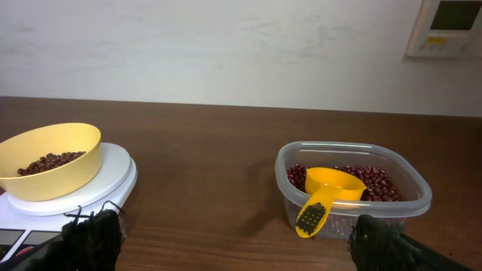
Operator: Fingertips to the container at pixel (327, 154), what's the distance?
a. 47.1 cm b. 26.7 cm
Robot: b
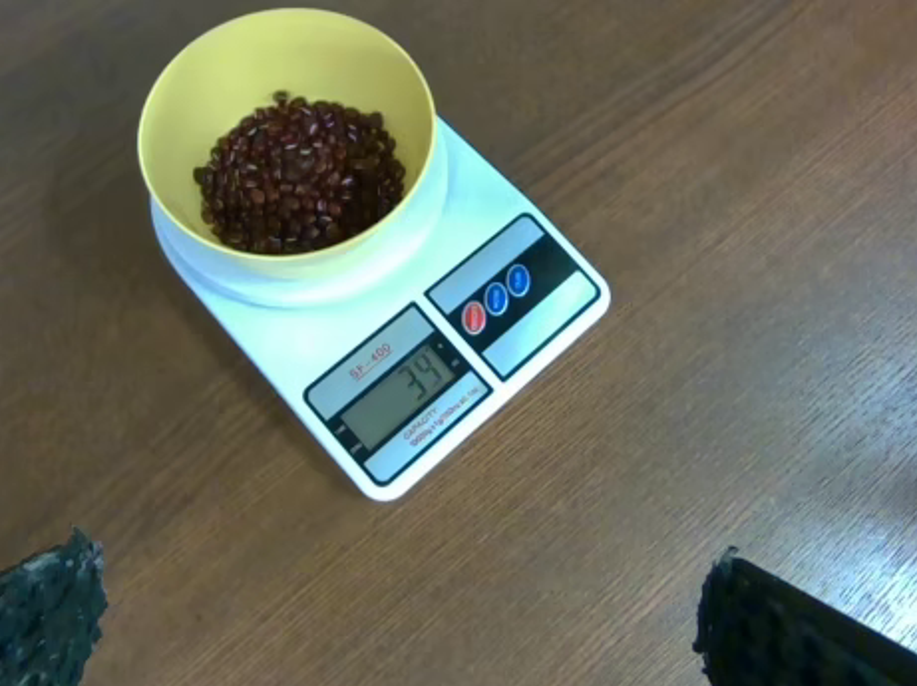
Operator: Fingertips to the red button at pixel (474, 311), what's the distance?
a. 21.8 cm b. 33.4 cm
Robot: a
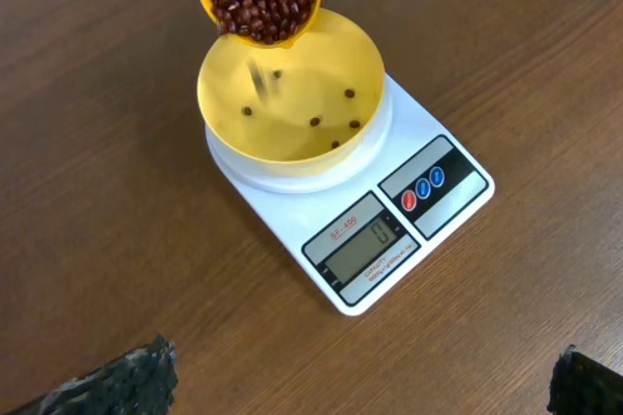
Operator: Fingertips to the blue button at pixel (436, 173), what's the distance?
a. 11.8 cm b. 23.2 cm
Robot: b
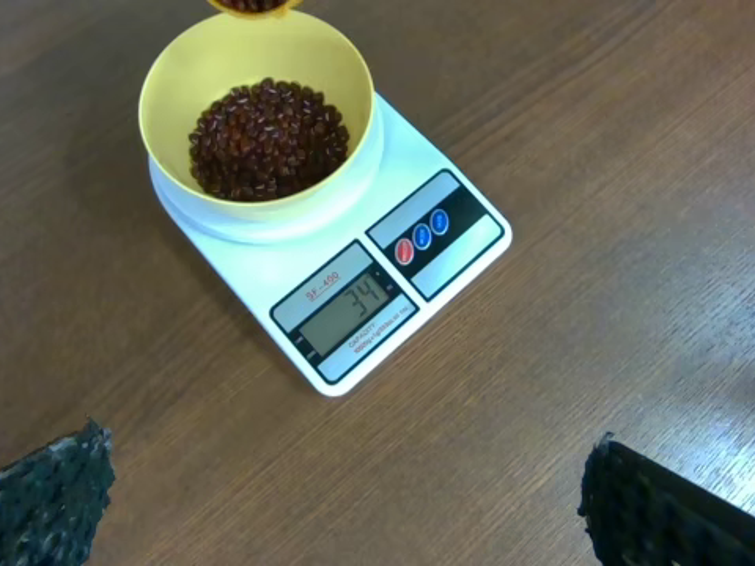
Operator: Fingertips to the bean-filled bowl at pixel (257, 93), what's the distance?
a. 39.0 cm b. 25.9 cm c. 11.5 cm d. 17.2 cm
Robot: b
